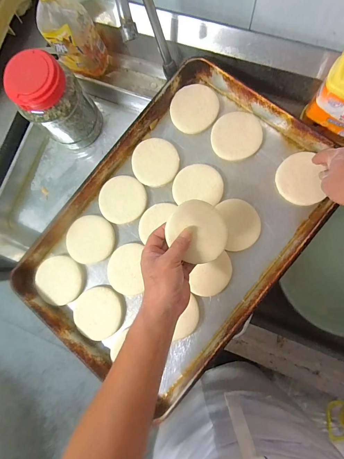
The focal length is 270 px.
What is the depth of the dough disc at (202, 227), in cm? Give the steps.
Edge pixels: (196, 199), (196, 264)
Real size ≈ 10.2 cm
Size in the image = 264 − 199 = 65 px
Distance = focal length × real size ÷ size in the image = 270 × 10.2 ÷ 65 = 42.4 cm
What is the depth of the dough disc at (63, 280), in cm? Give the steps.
Edge pixels: (34, 280), (85, 280)
Real size ≈ 10.5 cm
Size in the image = 85 − 34 = 51 px
Distance = focal length × real size ÷ size in the image = 270 × 10.5 ÷ 51 = 55.6 cm
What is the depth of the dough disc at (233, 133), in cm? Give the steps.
Edge pixels: (210, 136), (263, 136)
Real size ≈ 10.7 cm
Size in the image = 263 − 210 = 53 px
Distance = focal length × real size ÷ size in the image = 270 × 10.7 ÷ 53 = 54.5 cm
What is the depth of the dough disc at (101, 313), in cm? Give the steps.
Edge pixels: (98, 286), (98, 341)
Real size ≈ 10.8 cm
Size in the image = 341 − 286 = 55 px
Distance = focal length × real size ÷ size in the image = 270 × 10.8 ÷ 55 = 53.0 cm
